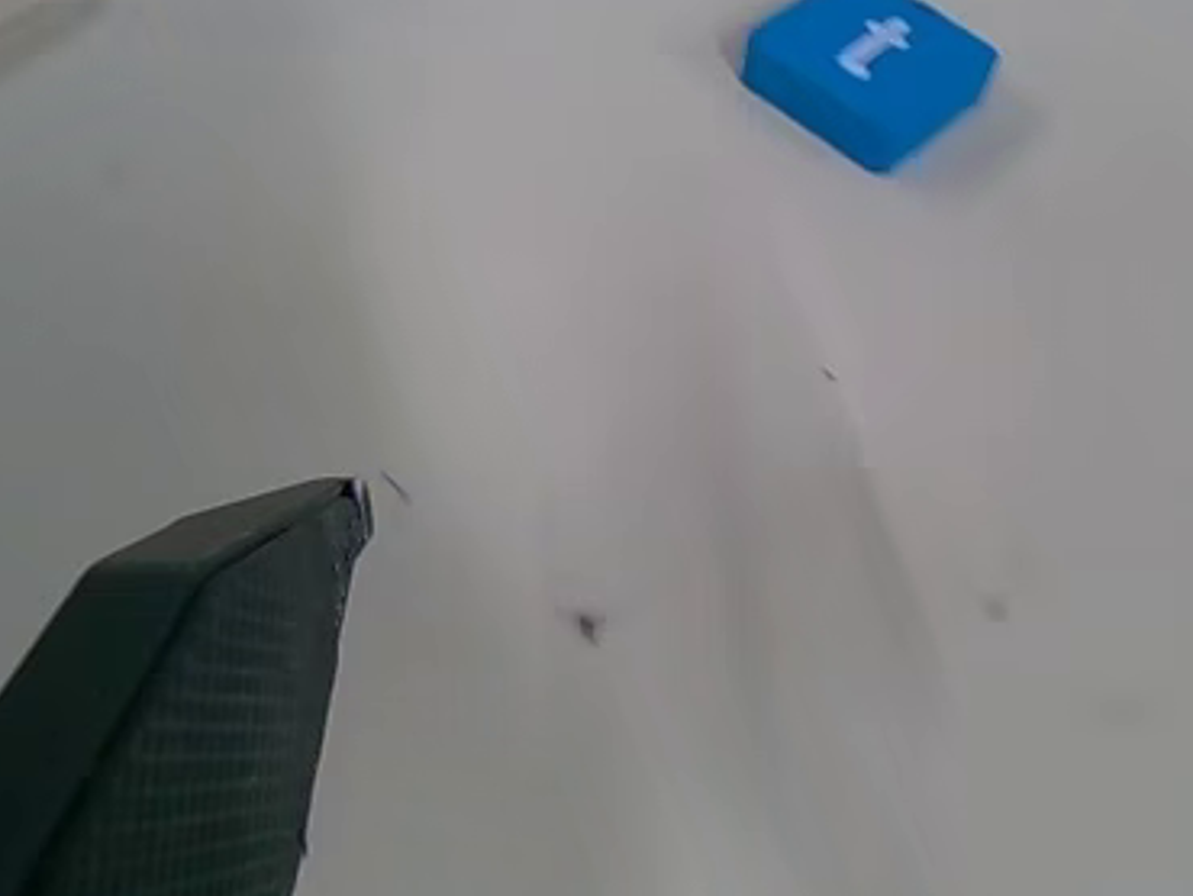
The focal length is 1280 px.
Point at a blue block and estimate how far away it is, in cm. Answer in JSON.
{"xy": [872, 69], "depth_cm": 21.9}
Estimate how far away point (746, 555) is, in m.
0.173
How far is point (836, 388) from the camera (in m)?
0.193
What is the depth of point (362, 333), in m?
0.178
